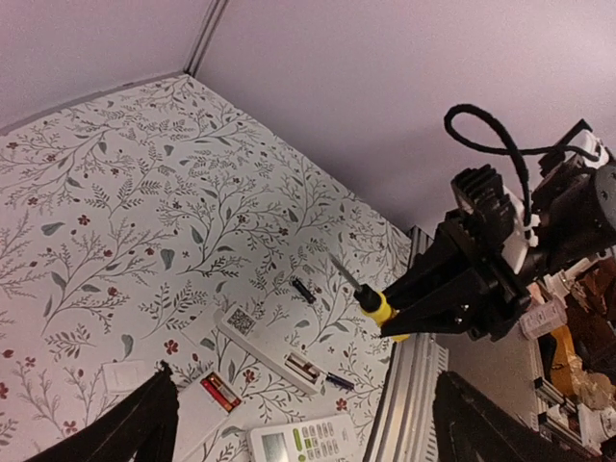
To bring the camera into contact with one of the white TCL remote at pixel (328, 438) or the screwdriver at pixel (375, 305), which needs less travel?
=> The screwdriver.
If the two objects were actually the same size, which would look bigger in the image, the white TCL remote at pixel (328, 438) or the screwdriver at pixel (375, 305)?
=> The screwdriver.
